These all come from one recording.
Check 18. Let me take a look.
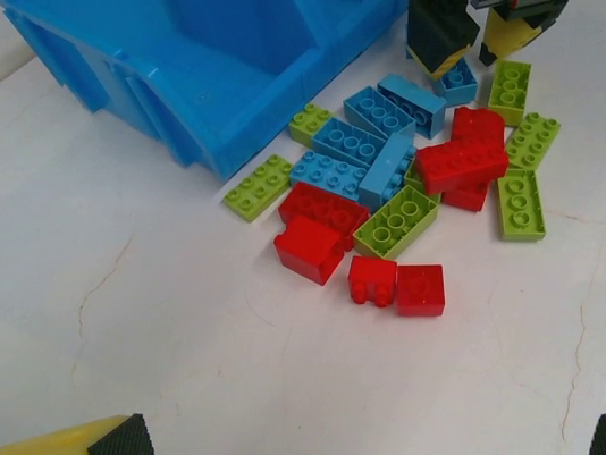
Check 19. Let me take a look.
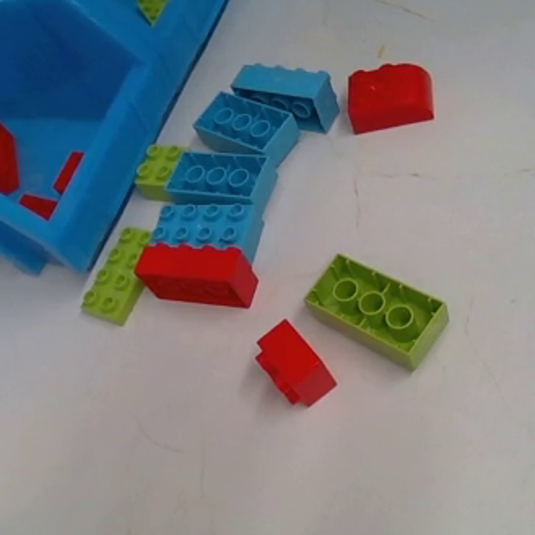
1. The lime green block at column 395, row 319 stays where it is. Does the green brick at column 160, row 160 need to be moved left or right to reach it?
right
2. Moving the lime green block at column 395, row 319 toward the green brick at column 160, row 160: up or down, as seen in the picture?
up
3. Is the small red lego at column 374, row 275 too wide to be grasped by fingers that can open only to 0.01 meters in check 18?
Yep.
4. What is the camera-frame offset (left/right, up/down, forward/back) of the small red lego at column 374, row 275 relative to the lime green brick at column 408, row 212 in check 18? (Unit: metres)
left: 0.029, down: 0.049, back: 0.047
